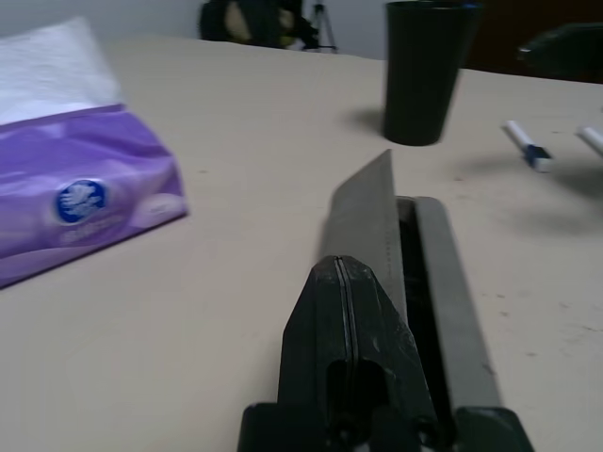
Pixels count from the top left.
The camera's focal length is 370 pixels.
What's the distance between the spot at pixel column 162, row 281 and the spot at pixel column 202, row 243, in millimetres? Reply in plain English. Estimated: 38 mm.
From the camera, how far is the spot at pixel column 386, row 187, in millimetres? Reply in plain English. 174 mm from the camera.
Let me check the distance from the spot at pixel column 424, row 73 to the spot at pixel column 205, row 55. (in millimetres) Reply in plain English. Close to 569 mm.
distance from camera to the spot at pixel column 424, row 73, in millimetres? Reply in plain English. I'd estimate 325 mm.
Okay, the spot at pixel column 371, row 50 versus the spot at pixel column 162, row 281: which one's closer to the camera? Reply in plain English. Looks like the spot at pixel column 162, row 281.
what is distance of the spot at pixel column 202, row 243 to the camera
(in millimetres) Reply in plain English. 234 mm or so.
